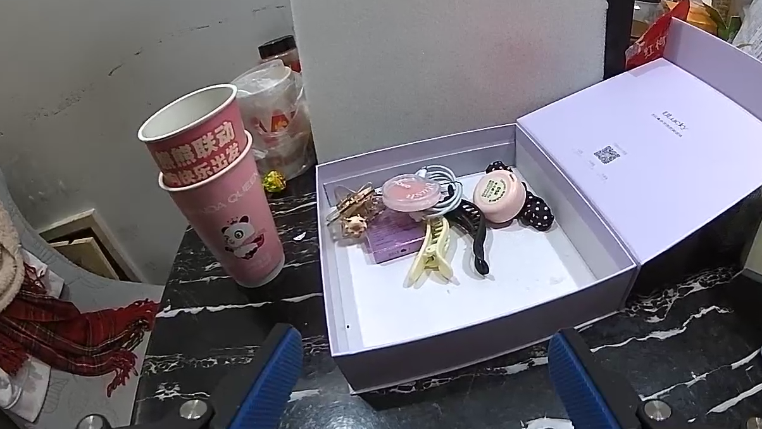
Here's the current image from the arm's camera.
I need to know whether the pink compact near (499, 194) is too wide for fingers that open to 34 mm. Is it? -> Yes.
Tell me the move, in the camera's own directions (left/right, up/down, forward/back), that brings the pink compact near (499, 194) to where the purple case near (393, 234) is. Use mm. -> left 97, down 37, back 2
